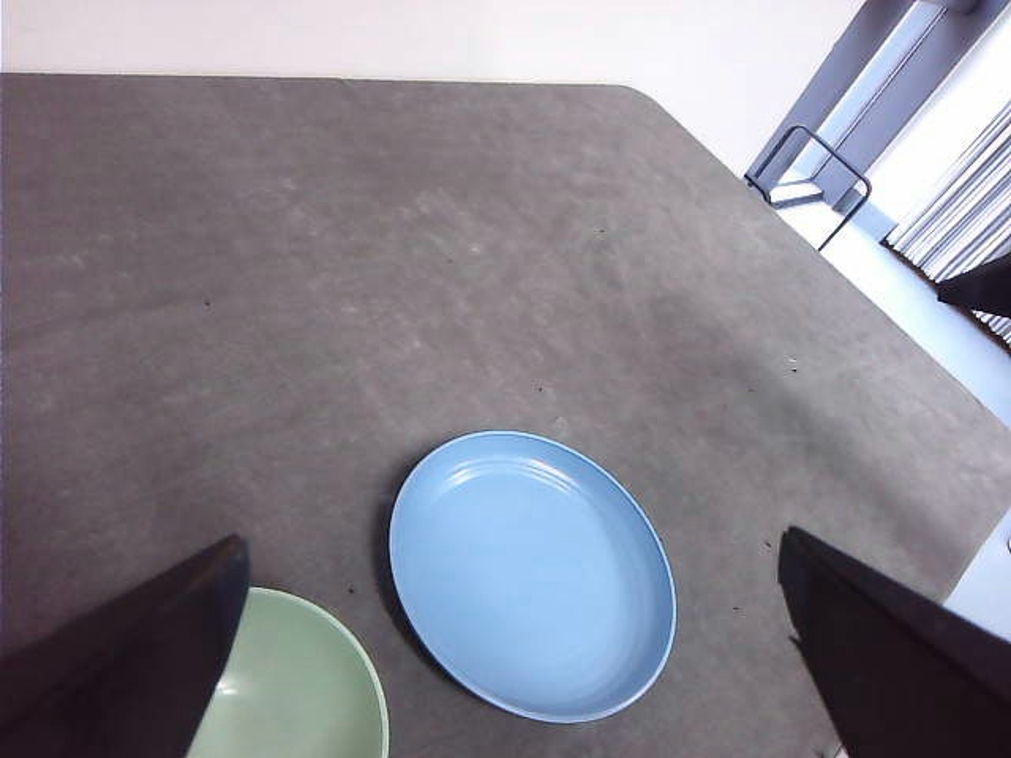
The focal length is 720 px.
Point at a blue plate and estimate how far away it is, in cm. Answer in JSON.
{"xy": [531, 572], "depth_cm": 47.4}
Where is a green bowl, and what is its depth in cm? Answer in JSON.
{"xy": [300, 694], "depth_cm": 37.2}
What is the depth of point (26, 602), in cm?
35.6
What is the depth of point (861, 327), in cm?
91.1
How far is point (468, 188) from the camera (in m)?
0.76
